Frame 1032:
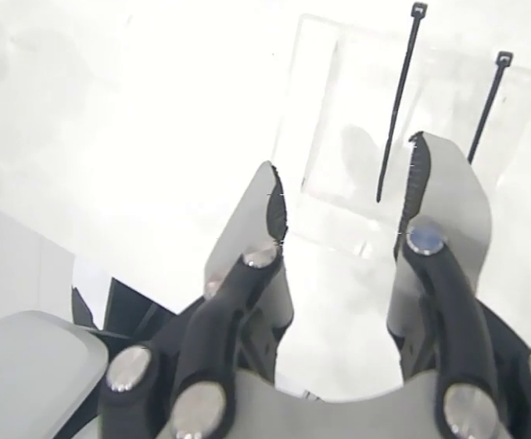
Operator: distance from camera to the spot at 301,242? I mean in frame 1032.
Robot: 20.9 centimetres
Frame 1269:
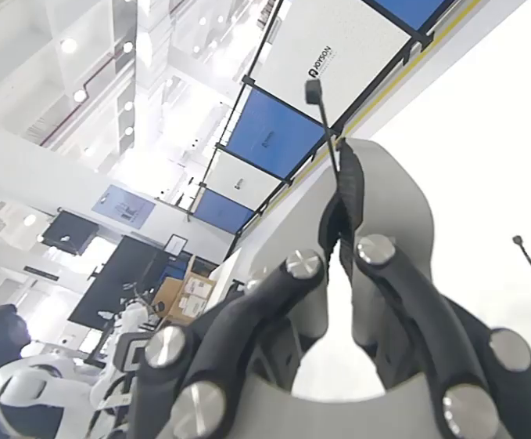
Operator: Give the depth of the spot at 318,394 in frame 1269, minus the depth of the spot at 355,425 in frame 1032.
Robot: 37.5 centimetres
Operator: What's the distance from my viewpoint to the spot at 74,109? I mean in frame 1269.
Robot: 778.4 centimetres
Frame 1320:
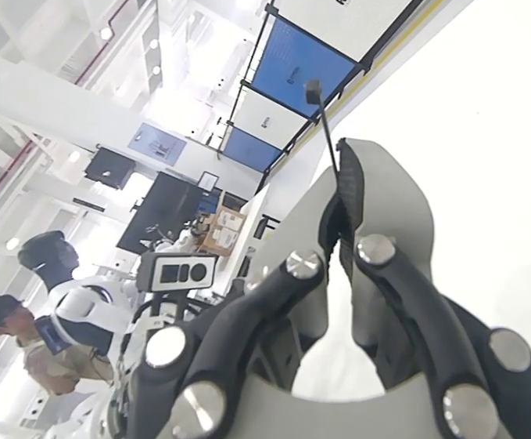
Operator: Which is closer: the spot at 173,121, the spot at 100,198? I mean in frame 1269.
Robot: the spot at 100,198
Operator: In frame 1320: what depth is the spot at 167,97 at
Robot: 731.4 centimetres
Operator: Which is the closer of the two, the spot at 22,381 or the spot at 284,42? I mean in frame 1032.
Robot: the spot at 284,42
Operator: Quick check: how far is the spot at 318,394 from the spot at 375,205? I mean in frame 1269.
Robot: 40.2 centimetres
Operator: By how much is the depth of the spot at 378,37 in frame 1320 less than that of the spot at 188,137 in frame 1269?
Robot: 529.0 centimetres
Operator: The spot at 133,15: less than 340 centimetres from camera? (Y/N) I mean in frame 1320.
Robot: N
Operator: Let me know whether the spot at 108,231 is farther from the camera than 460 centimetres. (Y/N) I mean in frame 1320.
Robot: Y
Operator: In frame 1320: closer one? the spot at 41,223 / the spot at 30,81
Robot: the spot at 30,81
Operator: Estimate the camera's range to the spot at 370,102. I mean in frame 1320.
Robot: 66.3 centimetres
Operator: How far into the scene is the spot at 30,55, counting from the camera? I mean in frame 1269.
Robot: 655.8 centimetres
